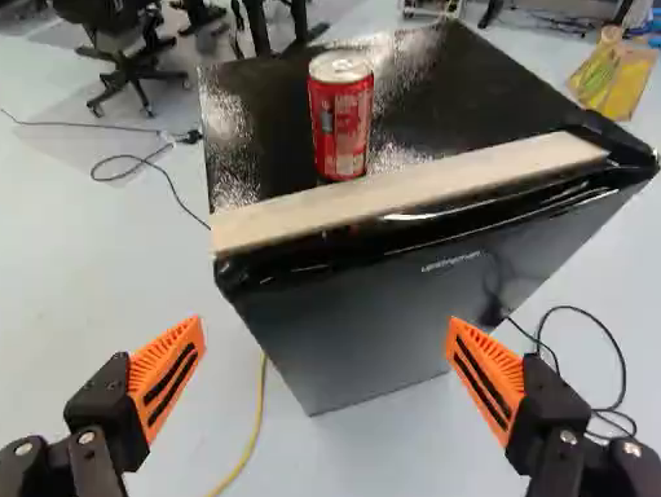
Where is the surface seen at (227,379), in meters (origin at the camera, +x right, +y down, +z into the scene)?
(-0.326, 0.415, 0.951)

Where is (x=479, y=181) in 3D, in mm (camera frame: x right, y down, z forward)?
(153, -68, 324)

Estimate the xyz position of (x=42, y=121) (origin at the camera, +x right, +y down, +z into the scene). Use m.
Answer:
(-1.824, -0.806, 1.901)

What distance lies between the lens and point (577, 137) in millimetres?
361

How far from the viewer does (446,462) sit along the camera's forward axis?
0.82 meters

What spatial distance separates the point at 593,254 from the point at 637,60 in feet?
3.87

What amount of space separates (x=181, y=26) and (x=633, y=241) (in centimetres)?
348.2

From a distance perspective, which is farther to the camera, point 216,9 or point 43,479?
point 216,9

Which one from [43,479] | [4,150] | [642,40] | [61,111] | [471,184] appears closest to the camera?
[43,479]

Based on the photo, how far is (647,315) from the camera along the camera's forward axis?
105.8 centimetres

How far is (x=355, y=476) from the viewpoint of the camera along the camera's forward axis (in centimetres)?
79.9

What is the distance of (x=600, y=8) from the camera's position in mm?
2487

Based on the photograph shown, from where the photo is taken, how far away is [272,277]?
283 millimetres

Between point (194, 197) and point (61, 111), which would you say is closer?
point (194, 197)

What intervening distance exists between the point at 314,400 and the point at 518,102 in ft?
2.25

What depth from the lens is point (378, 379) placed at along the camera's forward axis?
0.73m

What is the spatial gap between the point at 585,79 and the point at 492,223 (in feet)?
7.52

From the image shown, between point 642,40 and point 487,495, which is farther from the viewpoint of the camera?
point 642,40

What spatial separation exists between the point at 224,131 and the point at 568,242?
466 mm

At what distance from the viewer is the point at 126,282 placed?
1.17 metres

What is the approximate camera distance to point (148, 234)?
1317mm

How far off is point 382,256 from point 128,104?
232.8cm

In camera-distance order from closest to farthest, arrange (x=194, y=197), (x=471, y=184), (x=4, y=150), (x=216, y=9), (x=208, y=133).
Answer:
(x=471, y=184), (x=208, y=133), (x=194, y=197), (x=4, y=150), (x=216, y=9)
